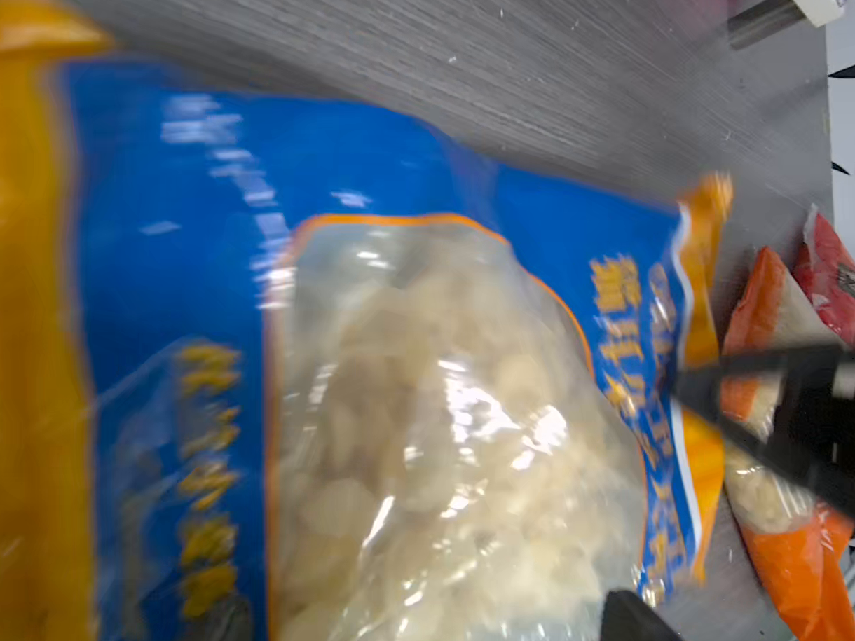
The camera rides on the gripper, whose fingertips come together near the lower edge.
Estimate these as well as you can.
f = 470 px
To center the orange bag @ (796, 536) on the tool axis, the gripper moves 26 centimetres to the right and 16 centimetres down.
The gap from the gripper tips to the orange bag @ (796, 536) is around 35 centimetres.
